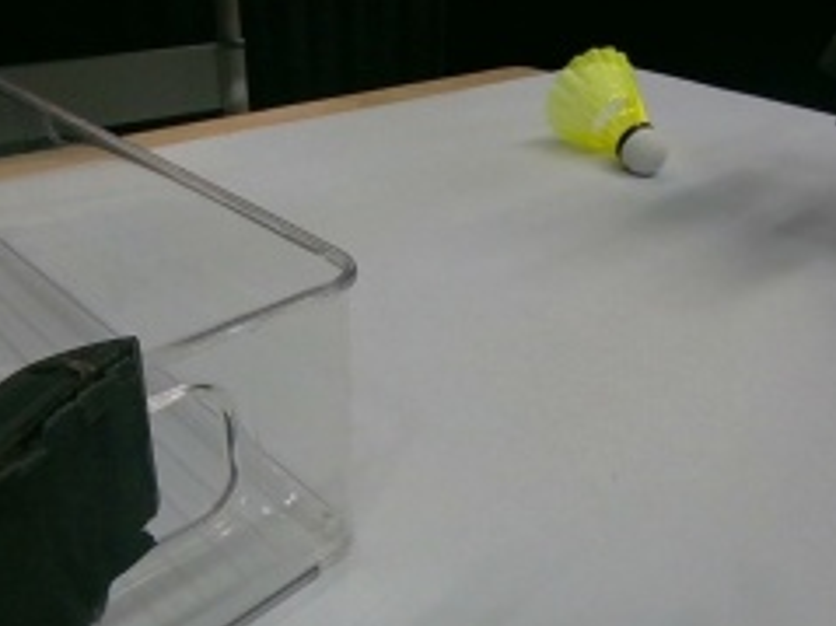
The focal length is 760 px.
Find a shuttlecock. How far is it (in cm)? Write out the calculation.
Location: (603, 103)
Edge pixels: (574, 56), (619, 166)
Span in pixels = sqrt((619 - 574)**2 + (166 - 56)**2) = 119 px
Real span ~ 7.6 cm
Depth = focal length * real span / span in pixels = 760 * 7.6 / 119 = 48.5 cm
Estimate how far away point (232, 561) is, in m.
0.164
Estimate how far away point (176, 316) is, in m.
0.226
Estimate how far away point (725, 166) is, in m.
0.473
